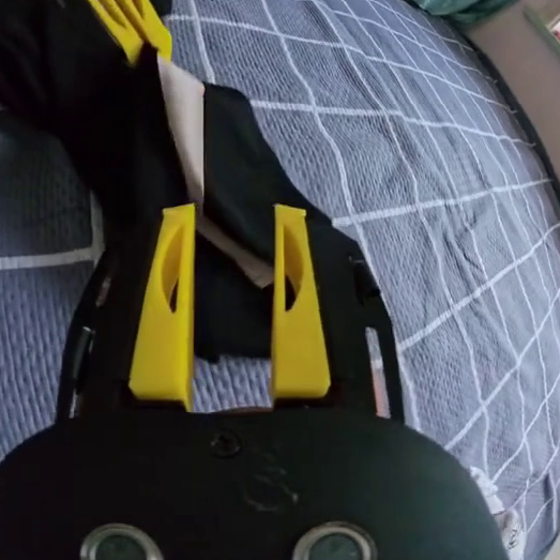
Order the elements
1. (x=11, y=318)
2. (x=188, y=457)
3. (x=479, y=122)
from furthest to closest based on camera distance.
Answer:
(x=479, y=122), (x=11, y=318), (x=188, y=457)

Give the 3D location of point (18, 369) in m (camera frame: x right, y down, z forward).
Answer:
(-0.203, 0.086, 0.181)

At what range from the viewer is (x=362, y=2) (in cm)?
58.5

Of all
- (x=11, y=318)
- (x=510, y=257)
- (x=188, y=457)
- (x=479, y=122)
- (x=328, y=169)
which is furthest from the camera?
(x=479, y=122)

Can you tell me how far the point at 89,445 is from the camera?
47 mm

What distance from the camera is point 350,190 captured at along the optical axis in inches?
14.53

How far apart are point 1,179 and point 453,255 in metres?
0.598

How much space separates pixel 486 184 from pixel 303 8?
0.551m

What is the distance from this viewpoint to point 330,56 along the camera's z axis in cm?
42.3

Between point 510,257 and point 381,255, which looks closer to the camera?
point 381,255

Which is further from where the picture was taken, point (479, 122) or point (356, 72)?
point (479, 122)

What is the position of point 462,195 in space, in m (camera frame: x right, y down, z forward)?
(0.351, -0.142, 0.500)

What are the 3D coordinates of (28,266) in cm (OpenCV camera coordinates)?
(-20.6, 0.0, 19.4)

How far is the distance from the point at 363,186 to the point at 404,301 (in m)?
0.159

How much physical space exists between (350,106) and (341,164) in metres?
0.127

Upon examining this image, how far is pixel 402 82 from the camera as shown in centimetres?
50.9

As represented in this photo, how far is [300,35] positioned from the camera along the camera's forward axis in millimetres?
401

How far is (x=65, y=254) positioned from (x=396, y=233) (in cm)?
38.7

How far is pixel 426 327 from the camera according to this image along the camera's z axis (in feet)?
1.255

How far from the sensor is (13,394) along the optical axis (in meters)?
0.175

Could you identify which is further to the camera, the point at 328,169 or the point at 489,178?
the point at 489,178

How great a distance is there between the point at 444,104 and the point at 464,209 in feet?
0.984

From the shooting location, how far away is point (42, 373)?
190mm
